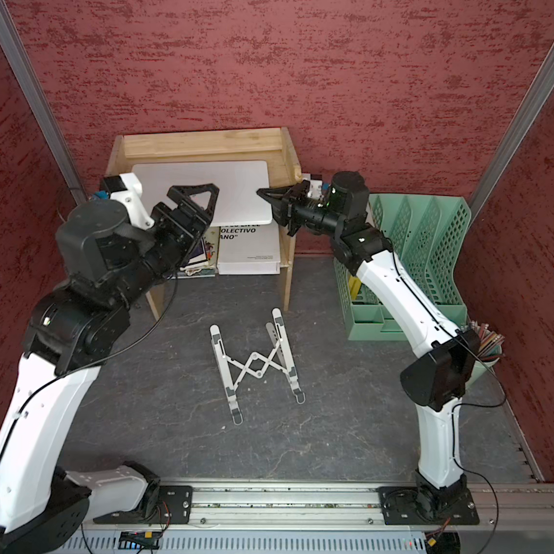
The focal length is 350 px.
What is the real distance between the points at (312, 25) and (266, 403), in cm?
86.8
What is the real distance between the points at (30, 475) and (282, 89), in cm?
86.7
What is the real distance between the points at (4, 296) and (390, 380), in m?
0.961
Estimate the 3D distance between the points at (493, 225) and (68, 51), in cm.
118.9
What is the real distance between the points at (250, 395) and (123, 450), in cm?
32.5
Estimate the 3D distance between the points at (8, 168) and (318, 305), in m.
0.867
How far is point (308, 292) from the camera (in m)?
1.136
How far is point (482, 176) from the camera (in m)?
1.021
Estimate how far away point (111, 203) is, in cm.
36.7
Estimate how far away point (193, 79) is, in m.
0.821
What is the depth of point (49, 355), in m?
0.352
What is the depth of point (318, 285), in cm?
115.6
